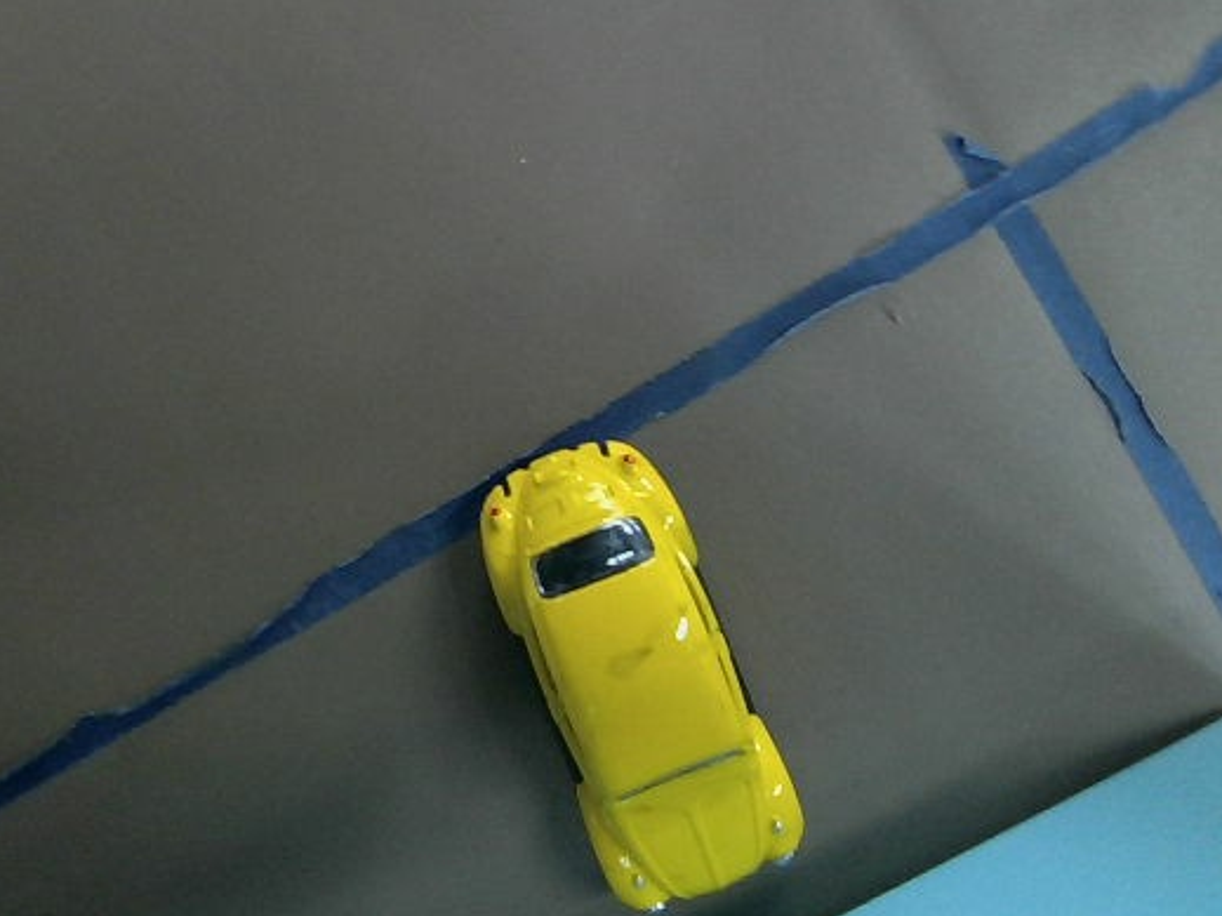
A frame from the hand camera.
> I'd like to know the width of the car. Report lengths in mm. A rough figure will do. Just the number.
41
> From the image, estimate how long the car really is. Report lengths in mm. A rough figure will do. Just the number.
103
